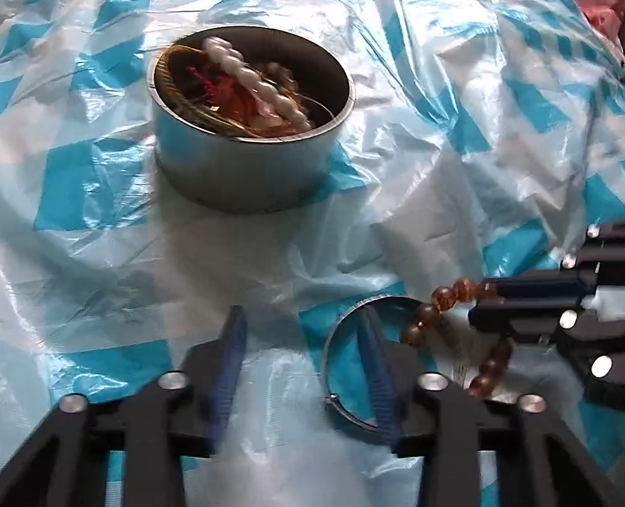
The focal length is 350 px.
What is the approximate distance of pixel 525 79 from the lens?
0.778 feet

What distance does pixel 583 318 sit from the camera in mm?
106

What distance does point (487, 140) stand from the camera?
0.664 ft

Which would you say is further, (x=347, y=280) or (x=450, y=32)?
(x=450, y=32)

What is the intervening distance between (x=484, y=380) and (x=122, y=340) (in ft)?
0.50

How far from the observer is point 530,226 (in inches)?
7.11

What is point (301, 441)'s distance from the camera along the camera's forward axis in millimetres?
118

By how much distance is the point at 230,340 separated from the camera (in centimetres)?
10.1

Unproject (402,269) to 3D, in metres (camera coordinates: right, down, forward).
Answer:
(0.043, 0.008, 0.161)

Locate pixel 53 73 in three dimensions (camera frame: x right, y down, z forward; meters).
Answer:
(-0.183, -0.124, 0.168)

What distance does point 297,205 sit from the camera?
0.17 m

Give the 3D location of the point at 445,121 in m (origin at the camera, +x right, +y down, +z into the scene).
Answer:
(0.082, -0.079, 0.187)

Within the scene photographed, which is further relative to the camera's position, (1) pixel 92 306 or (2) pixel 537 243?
(2) pixel 537 243

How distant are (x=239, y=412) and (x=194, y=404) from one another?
5.2 centimetres

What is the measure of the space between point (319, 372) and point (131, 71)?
210mm

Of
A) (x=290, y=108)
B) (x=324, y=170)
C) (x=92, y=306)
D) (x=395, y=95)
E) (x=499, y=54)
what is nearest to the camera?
(x=92, y=306)

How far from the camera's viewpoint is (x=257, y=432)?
116mm

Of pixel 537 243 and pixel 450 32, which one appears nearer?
pixel 537 243

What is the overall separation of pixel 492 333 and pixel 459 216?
0.208ft

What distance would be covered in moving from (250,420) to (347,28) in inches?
11.16

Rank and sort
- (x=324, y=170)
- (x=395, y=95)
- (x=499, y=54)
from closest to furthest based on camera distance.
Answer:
(x=324, y=170), (x=395, y=95), (x=499, y=54)

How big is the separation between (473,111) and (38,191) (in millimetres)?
271

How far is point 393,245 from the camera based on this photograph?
0.16 m
